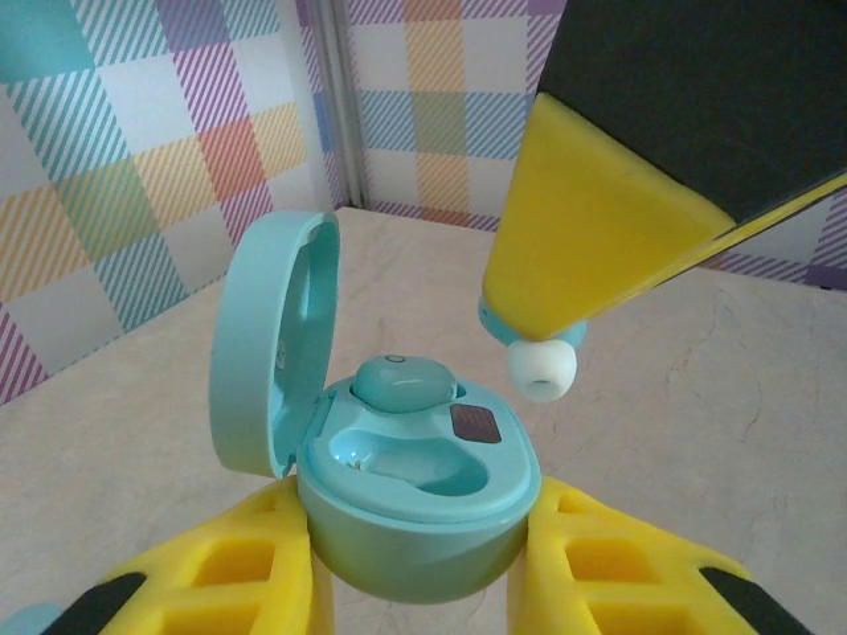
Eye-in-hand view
Making a two-panel strip of the seated earbud at (397, 384) and the held earbud at (543, 365) arranged as they are in the photo, which panel goes on the left, the seated earbud at (397, 384) or the held earbud at (543, 365)? The seated earbud
Hauling the held earbud at (543, 365) over to the seated earbud at (397, 384), which side of the held earbud at (543, 365) is the leading side, left or right? Left
